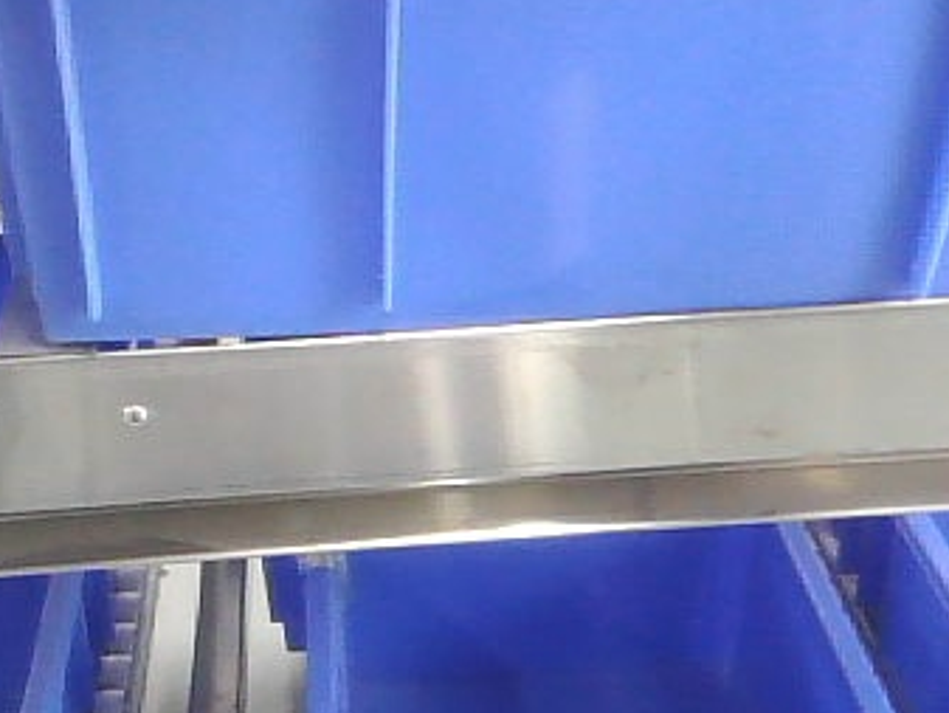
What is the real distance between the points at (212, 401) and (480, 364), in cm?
9.8
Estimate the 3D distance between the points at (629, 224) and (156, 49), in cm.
16.7
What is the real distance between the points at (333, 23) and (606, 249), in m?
0.12
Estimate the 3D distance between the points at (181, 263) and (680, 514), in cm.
22.6
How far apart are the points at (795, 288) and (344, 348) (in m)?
0.16
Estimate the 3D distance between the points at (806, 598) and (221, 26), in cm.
65.9
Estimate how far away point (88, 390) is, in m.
0.49
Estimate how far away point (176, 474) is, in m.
0.52
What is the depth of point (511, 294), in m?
0.49
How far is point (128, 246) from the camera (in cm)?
46.7
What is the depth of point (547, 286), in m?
0.49
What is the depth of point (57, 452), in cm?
50.5
